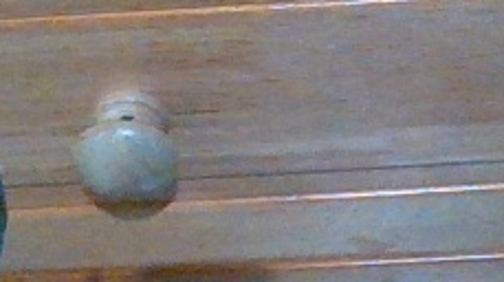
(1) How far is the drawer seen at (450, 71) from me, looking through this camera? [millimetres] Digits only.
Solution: 200
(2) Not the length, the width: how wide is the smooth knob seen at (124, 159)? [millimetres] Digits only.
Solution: 23
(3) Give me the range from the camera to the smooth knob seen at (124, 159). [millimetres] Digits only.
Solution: 197
